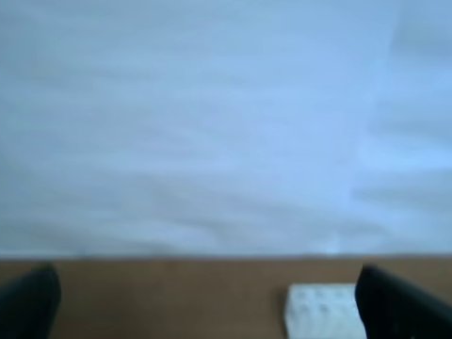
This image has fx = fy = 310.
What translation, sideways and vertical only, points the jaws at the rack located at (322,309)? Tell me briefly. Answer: Go 15.8 centimeters to the right and 31.2 centimeters down.
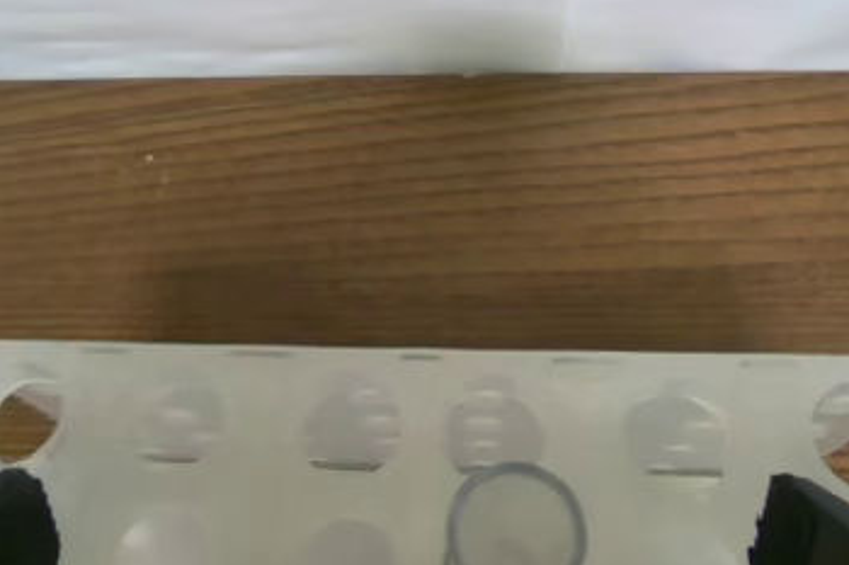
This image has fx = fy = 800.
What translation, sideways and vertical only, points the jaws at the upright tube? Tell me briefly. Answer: Go 1.7 centimeters to the right and 2.8 centimeters down.
